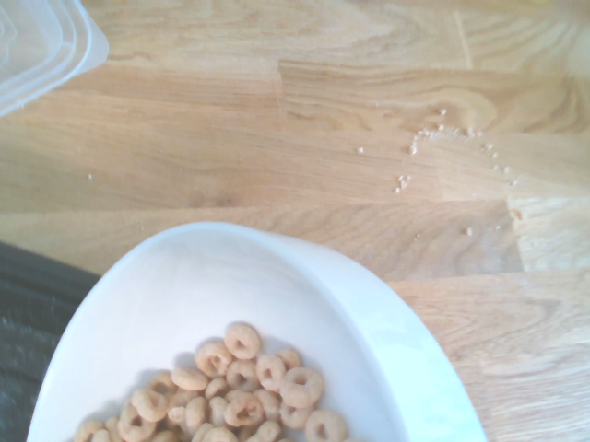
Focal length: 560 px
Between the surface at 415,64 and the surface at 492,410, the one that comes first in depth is the surface at 492,410.
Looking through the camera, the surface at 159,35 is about 33.7 cm away.
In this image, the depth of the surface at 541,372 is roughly 35.4 cm.
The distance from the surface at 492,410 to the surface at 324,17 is 27.4 cm.
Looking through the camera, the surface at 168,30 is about 34.0 cm away.
